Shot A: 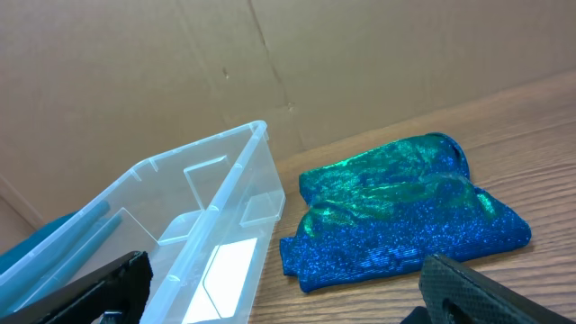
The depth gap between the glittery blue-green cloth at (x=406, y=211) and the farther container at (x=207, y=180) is 22.6 centimeters.
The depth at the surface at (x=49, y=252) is 37.1 centimeters.
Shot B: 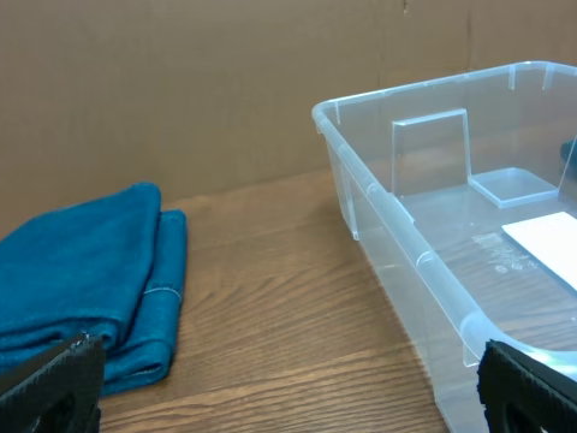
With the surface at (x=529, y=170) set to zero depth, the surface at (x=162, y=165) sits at 11.2 centimeters.
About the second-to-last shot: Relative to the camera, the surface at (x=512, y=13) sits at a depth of 49.3 centimeters.
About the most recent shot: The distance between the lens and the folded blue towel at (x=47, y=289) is 35.9 centimeters.
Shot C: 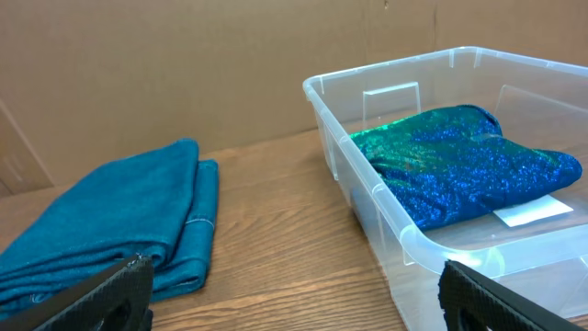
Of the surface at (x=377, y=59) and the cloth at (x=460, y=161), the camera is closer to the cloth at (x=460, y=161).
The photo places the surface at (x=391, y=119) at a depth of 49.3 centimeters.
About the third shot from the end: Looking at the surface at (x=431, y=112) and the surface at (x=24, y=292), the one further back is the surface at (x=431, y=112).
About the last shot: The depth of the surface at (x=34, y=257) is 30.2 centimeters.
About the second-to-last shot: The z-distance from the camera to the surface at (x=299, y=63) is 55.8 centimeters.
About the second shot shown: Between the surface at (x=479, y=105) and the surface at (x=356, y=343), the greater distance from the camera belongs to the surface at (x=479, y=105).
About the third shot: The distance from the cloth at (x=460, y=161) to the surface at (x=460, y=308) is 29.9 centimeters.
